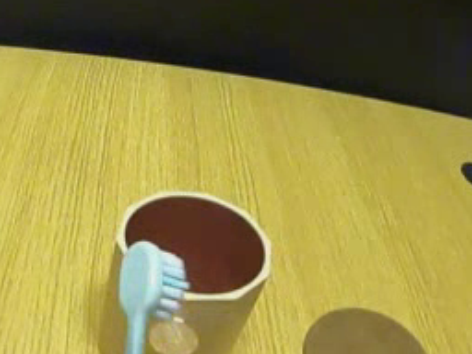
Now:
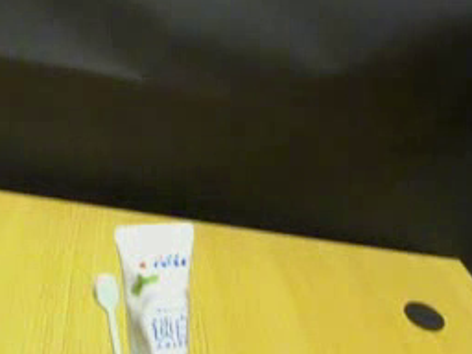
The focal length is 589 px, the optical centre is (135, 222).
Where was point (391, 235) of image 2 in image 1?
[444, 98]
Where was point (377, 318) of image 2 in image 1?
[433, 175]
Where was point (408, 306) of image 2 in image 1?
[465, 167]
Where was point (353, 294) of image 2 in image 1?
[407, 150]
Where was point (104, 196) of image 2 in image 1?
[141, 52]
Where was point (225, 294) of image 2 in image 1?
[272, 141]
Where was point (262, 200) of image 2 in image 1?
[308, 56]
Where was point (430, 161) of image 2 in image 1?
out of view
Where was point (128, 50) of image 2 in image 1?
out of view
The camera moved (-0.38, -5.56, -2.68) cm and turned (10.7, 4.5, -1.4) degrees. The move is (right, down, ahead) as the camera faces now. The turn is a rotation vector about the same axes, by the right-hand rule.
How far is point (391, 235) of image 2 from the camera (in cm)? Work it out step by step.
Match in image 1: (444, 98)
Lens distortion: too large to triangulate
Estimated depth ≈ 69.5 cm
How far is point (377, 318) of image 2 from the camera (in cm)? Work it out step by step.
Match in image 1: (433, 175)
Lens distortion: too large to triangulate
Estimated depth ≈ 57.4 cm
